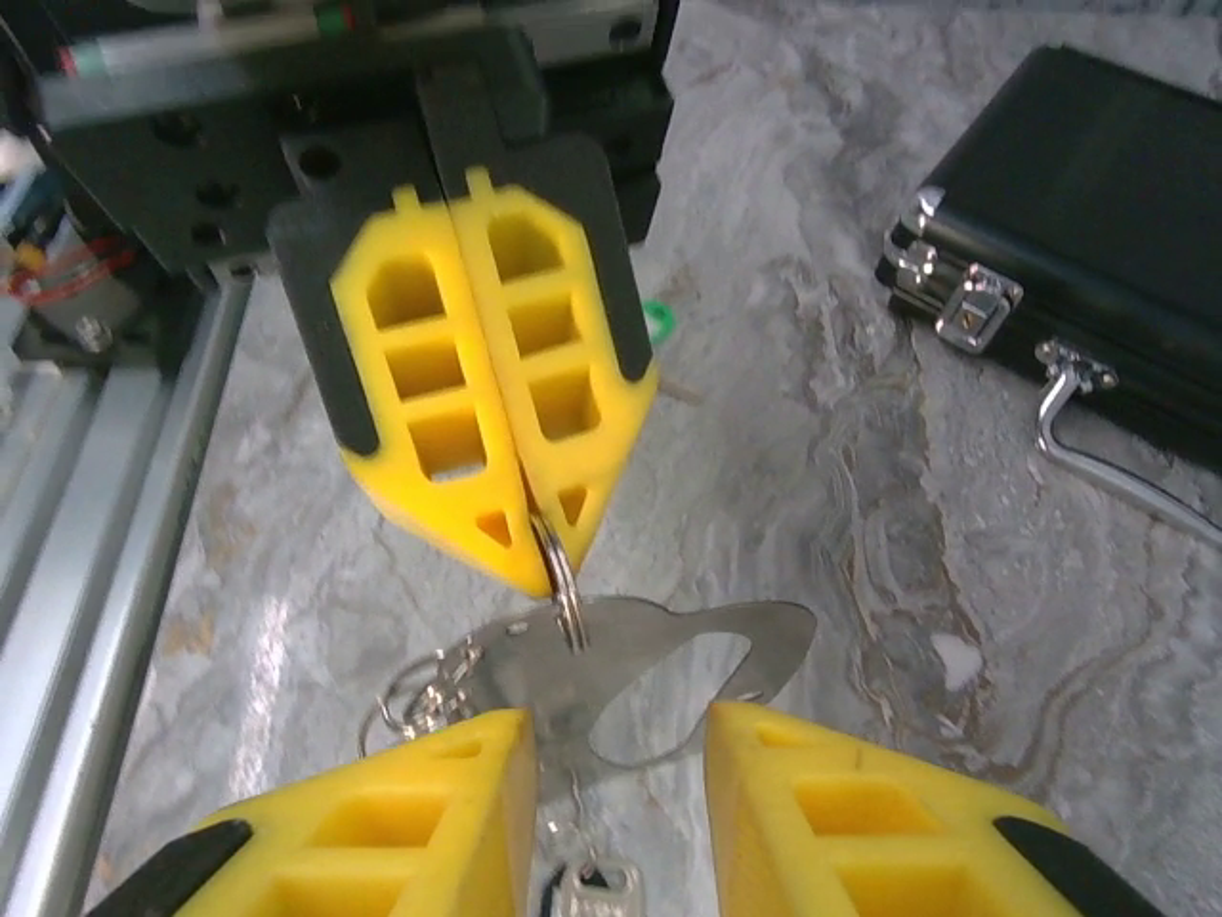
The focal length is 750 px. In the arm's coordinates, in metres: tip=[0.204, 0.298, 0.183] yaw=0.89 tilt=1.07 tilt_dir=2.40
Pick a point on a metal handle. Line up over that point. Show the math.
Metal handle: at (1075, 377)
Spot straight below the gripper: (565, 894)
Offset right in the picture ≈ 0.218 m
Offset up in the picture ≈ 0.193 m
Picture right, in the arm's axes = (cos(yaw), sin(yaw)) = (cos(0.89), sin(0.89)) = (0.629, 0.777)
Picture up, in the arm's axes = (-sin(yaw), cos(yaw)) = (-0.777, 0.629)
Move = offset right × picture right + offset up × picture up = 0.218 × (0.629, 0.777) + 0.193 × (-0.777, 0.629) = (-0.013, 0.291) m
Target = tip + move = (0.204, 0.298) + (-0.013, 0.291) = (0.191, 0.589) m
Length of the move = √((-0.013)² + 0.291²) = 0.291 m
Lined up to begin with (within 0.02 m)? 0.291 ≥ 0.02, so no
